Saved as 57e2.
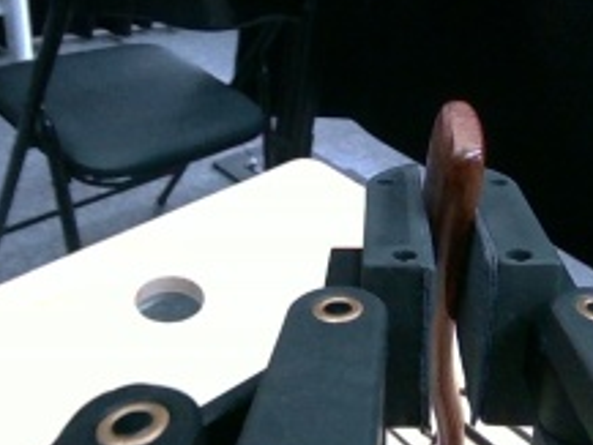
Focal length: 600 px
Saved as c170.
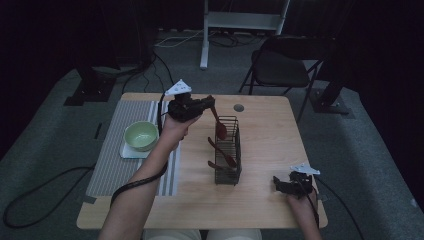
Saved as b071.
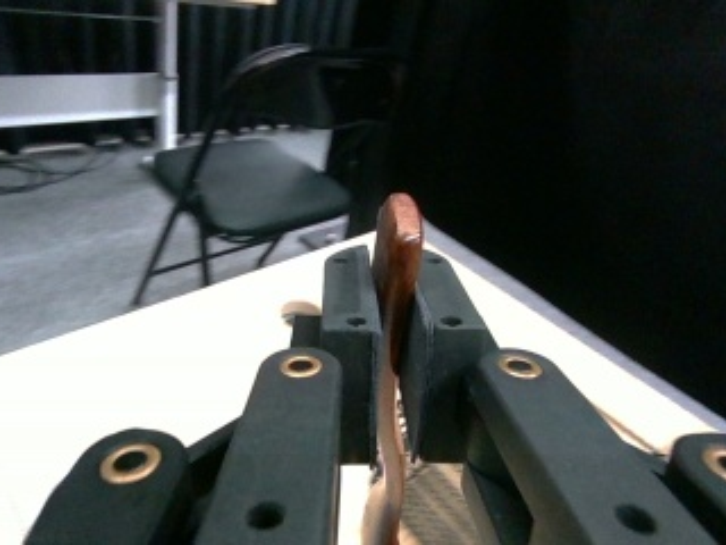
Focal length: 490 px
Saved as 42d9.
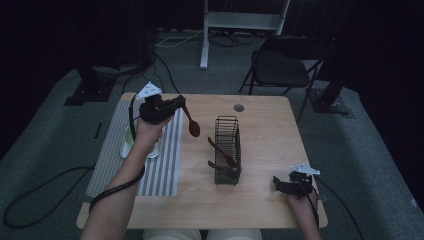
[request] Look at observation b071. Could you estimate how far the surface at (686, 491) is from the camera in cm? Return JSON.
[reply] {"value_cm": 5.7}
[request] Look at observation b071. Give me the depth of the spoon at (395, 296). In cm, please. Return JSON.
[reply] {"value_cm": 9.0}
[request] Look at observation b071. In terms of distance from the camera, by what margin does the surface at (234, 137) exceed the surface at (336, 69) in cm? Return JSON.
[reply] {"value_cm": 148.3}
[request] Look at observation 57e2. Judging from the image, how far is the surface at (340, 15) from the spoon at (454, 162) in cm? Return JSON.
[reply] {"value_cm": 145.2}
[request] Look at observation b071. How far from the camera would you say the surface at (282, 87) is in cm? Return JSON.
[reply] {"value_cm": 81.8}
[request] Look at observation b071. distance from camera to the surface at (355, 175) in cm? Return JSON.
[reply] {"value_cm": 119.1}
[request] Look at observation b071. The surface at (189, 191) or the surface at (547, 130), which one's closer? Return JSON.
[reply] {"value": "surface at (189, 191)"}
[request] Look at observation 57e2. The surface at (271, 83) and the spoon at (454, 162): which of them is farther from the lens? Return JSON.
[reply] {"value": "surface at (271, 83)"}
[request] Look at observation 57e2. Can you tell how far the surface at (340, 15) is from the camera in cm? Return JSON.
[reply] {"value_cm": 144.3}
